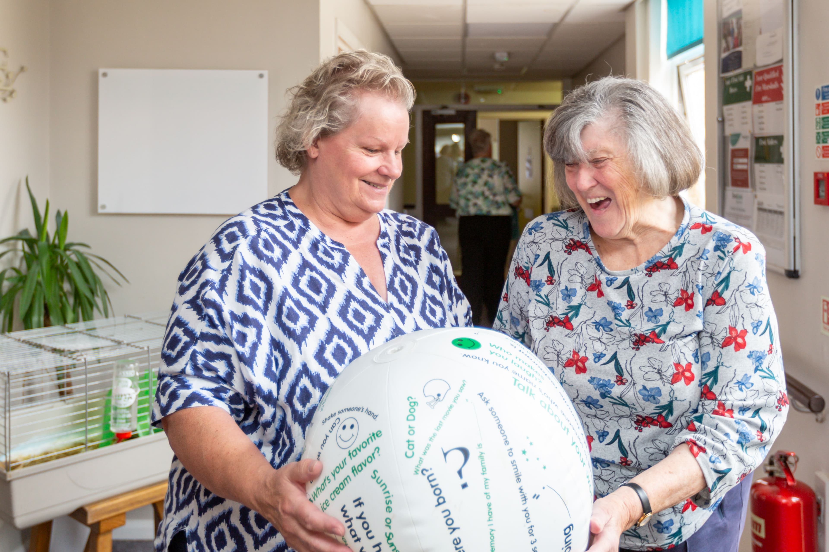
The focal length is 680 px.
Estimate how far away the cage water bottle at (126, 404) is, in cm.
220.1
